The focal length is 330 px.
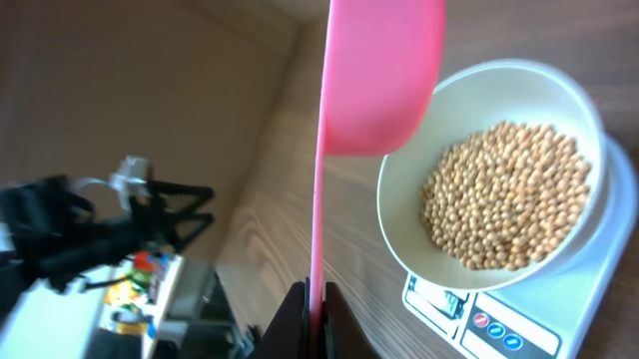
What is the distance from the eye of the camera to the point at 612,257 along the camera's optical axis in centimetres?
21.4

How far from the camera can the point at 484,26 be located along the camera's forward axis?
0.379 meters

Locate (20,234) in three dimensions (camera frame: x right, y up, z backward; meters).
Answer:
(-0.332, -0.063, -0.360)

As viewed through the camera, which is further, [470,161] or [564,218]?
[470,161]

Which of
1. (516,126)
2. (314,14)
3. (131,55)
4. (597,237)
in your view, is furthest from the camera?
(314,14)

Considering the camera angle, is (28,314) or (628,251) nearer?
(628,251)

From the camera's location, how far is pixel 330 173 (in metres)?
0.582

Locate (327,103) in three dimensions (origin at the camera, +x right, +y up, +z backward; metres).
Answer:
(0.004, 0.025, -0.106)

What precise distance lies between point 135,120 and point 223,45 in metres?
0.305

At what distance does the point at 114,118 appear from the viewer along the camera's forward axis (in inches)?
32.01

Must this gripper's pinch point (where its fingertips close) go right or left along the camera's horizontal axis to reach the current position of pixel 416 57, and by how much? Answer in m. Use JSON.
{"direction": "right", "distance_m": 0.032}

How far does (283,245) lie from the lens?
66.1 centimetres

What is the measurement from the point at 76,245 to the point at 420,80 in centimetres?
43.6

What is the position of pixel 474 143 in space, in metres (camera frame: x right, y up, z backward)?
(0.140, 0.032, -0.284)

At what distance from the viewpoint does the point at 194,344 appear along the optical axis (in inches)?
82.40

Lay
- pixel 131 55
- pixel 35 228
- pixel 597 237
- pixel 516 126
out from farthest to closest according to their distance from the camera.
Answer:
pixel 131 55
pixel 35 228
pixel 516 126
pixel 597 237

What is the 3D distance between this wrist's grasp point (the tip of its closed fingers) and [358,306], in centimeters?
36.4

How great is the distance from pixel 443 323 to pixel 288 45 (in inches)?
34.01

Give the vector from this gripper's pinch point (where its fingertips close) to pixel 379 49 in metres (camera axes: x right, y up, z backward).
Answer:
(0.020, 0.076, -0.007)

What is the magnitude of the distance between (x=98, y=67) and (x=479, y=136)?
866 millimetres

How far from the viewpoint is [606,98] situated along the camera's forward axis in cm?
25.7

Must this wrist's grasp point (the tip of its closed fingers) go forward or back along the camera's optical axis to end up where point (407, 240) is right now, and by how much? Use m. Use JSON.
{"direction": "forward", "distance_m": 0.190}

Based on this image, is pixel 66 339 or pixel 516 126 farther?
pixel 66 339

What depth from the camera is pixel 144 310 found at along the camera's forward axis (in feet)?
6.981

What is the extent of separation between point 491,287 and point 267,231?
23.65 inches

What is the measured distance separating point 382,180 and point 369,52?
0.214m

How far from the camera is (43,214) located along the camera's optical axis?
0.364 meters
